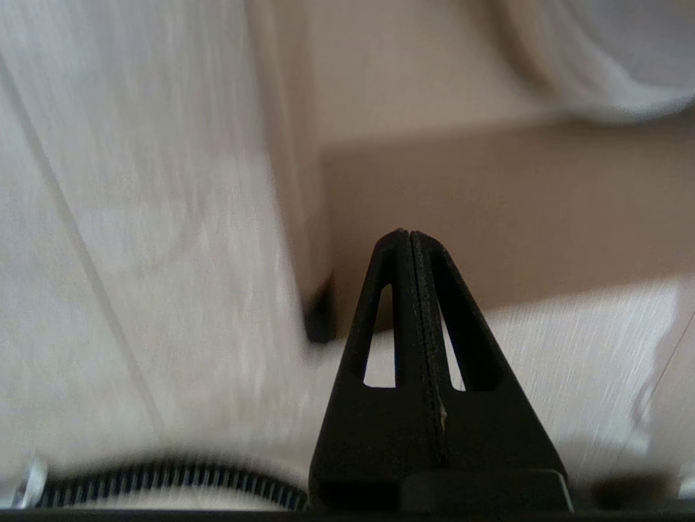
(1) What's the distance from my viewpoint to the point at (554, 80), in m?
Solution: The point at (554, 80) sits about 0.199 metres away.
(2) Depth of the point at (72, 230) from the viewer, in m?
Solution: Around 0.229 metres.
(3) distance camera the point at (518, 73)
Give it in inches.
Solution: That's 8.0 inches.
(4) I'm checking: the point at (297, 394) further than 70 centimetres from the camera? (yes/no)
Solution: No.
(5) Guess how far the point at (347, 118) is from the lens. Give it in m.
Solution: 0.202 metres or so.
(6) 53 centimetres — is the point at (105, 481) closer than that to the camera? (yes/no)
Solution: Yes.
